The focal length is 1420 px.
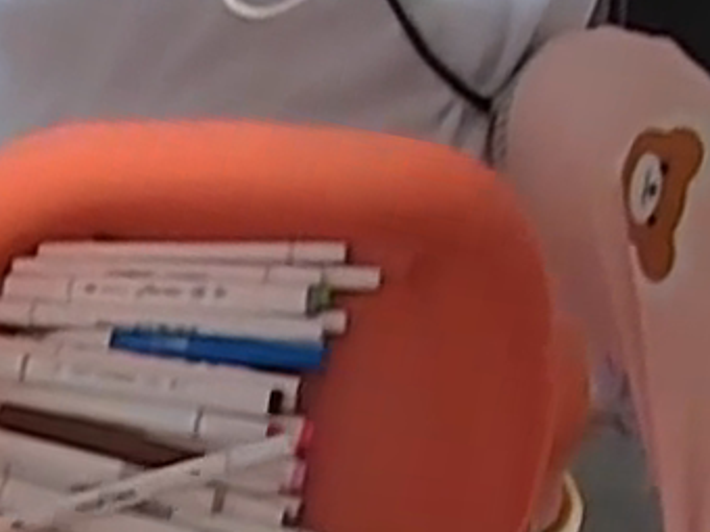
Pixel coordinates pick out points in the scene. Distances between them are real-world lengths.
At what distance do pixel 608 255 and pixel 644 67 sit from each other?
9.2 cm

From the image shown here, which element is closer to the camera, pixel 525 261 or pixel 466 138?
pixel 525 261

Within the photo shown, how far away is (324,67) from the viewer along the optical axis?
71.0 centimetres

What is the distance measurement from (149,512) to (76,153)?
157 mm

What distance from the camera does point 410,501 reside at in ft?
2.01

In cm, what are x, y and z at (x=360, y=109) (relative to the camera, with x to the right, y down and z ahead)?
(0.3, -8.0, 72.7)

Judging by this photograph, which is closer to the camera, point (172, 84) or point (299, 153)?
point (299, 153)

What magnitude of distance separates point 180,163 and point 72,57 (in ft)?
0.43

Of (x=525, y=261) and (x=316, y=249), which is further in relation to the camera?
(x=316, y=249)

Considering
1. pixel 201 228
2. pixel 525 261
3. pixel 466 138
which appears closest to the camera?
pixel 525 261

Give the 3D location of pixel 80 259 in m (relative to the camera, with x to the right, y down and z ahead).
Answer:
(-0.129, -0.003, 0.672)

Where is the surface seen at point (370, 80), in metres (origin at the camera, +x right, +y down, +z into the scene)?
(0.008, -0.093, 0.713)

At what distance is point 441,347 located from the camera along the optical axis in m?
0.61

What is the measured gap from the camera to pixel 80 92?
28.71 inches

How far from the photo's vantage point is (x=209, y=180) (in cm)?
63.0

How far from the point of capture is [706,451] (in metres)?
0.61

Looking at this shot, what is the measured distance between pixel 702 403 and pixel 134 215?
268mm

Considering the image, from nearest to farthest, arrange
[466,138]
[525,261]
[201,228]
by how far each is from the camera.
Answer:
[525,261] → [201,228] → [466,138]

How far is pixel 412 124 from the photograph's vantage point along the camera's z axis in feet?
2.40

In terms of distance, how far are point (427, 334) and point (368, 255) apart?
0.236 ft

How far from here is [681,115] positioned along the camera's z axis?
62.0 centimetres

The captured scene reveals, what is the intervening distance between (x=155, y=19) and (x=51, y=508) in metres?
0.25

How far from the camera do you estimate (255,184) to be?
2.074ft
